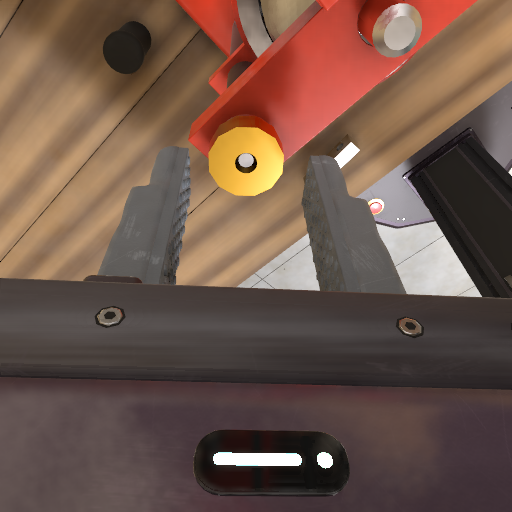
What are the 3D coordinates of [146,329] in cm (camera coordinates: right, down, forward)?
(-1.8, 1.2, 7.0)

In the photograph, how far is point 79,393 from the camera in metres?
0.06

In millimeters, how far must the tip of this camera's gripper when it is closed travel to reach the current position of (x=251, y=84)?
38

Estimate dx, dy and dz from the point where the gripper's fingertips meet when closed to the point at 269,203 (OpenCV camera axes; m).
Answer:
(0.018, -0.030, 0.337)

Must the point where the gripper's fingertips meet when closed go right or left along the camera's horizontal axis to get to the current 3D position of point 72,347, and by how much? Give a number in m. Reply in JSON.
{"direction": "left", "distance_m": 0.025}

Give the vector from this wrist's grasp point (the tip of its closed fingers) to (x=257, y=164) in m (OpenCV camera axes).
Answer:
(0.004, -0.006, 0.009)

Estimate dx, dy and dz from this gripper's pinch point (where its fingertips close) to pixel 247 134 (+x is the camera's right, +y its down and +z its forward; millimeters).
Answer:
(0, -16, 1)

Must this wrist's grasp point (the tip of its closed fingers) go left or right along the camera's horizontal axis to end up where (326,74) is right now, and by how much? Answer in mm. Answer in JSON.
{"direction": "right", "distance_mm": 30}

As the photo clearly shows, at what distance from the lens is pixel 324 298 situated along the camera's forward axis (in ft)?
0.26

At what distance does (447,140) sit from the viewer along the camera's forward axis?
3.313ft

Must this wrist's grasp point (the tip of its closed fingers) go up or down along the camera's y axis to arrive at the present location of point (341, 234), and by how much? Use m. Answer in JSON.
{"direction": "down", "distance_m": 0.024}

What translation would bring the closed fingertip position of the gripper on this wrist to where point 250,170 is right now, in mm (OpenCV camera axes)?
(1, -4, 12)

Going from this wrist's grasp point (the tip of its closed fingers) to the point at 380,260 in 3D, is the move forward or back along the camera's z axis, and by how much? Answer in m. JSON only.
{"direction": "back", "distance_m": 0.052}

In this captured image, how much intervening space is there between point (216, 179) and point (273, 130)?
1.16 inches

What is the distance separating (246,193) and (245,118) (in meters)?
0.03

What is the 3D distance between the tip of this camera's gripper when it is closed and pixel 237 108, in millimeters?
33

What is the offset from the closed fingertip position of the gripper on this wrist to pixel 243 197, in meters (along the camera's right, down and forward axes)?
(-0.011, -0.036, 0.332)

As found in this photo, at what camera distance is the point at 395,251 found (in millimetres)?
1545

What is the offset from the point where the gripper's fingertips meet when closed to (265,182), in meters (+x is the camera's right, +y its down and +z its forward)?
(0.007, 0.000, 0.014)

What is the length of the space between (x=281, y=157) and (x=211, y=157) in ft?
0.09
